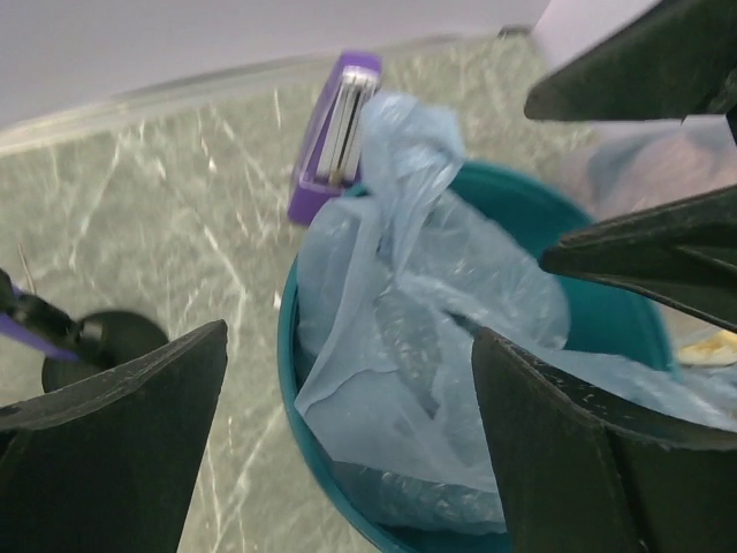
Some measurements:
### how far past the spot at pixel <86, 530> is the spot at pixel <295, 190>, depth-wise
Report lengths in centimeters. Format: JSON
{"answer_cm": 43.5}

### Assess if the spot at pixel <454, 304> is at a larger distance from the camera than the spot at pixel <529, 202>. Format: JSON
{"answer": false}

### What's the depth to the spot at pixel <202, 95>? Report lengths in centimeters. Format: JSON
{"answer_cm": 59.4}

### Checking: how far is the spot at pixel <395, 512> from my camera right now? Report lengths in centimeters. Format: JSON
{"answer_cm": 23.6}

